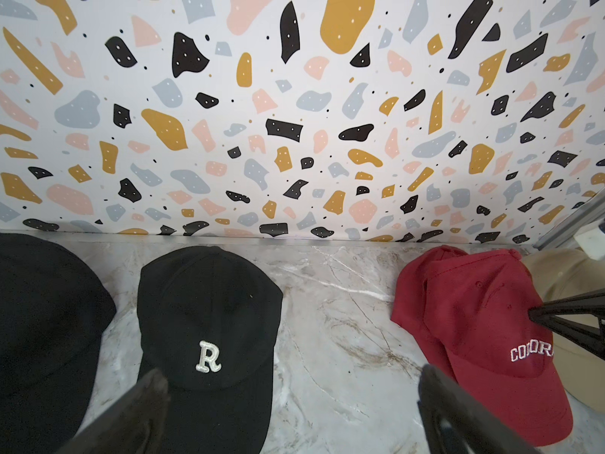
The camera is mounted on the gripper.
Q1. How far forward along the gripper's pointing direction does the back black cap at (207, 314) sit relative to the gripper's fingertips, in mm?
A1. Something like 155 millimeters.

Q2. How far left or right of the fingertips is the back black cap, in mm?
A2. Looks like 93 millimeters to the left.

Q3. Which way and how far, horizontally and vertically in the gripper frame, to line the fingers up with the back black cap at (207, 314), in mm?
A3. Go 93 millimeters to the left and 115 millimeters down.

